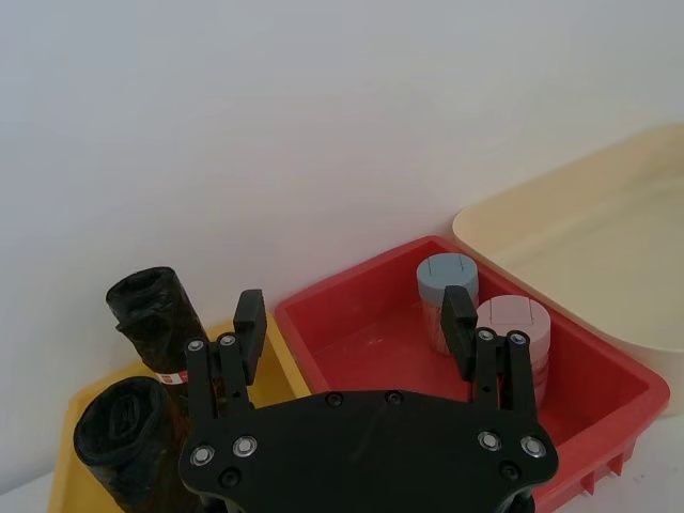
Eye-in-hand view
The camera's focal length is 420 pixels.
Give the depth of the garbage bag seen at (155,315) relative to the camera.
Roughly 10.9 inches
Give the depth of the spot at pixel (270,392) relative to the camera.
Roughly 14.5 inches
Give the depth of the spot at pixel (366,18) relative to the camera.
Roughly 13.1 inches
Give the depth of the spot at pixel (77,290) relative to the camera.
Roughly 12.3 inches
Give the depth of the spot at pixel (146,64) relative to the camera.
Roughly 10.9 inches
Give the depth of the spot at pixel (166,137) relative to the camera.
Roughly 11.8 inches
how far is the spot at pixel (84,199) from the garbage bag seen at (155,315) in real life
Roughly 3.8 inches
